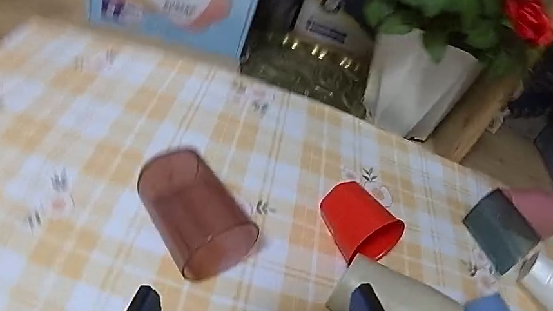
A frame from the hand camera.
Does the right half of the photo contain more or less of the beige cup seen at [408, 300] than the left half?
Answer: more
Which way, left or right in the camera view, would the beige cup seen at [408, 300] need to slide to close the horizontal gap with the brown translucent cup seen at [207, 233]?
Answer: left
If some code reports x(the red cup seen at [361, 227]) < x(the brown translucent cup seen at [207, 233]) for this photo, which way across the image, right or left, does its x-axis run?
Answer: left
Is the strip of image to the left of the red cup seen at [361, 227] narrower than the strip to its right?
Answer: no
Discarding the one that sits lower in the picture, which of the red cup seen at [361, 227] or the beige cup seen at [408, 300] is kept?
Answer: the red cup
